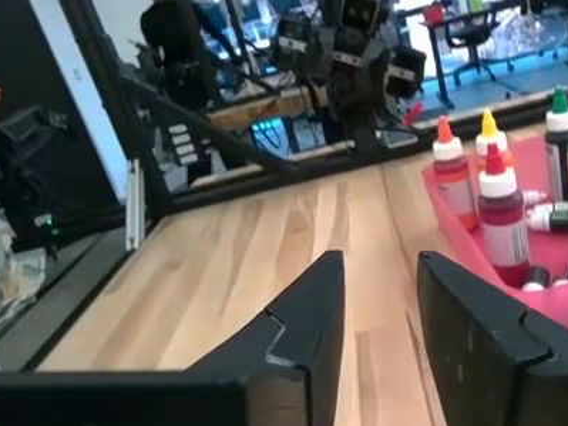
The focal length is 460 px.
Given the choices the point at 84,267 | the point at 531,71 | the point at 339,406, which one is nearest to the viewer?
the point at 339,406

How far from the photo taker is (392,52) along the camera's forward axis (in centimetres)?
55.8

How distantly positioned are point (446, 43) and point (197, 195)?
336.1 centimetres

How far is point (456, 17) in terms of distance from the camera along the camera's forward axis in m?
3.431

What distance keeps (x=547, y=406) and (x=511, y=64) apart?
4.143 meters

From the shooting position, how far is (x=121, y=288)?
0.606 m

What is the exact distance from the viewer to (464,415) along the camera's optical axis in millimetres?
75

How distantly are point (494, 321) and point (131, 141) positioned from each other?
2.423 ft

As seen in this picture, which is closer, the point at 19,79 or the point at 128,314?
the point at 128,314

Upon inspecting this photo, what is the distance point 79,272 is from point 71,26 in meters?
0.340

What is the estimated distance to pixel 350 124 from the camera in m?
0.719

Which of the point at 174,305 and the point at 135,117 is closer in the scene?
the point at 174,305

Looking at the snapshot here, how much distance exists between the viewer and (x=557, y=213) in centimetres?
40.3

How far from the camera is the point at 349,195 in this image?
0.653m

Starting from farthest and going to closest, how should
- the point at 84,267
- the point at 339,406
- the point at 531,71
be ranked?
the point at 531,71, the point at 84,267, the point at 339,406

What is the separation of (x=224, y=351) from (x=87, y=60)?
714 millimetres

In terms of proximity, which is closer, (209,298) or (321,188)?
(209,298)

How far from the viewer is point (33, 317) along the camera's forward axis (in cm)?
60.3

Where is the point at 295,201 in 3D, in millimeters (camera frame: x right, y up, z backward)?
(19, 17, -696)

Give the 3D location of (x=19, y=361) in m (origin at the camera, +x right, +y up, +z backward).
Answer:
(-0.264, -0.149, -0.510)

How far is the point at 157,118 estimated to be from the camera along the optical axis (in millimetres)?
761

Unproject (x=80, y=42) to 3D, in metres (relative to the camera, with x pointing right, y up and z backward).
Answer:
(-0.278, 0.236, -0.672)

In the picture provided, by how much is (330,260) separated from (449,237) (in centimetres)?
37.5
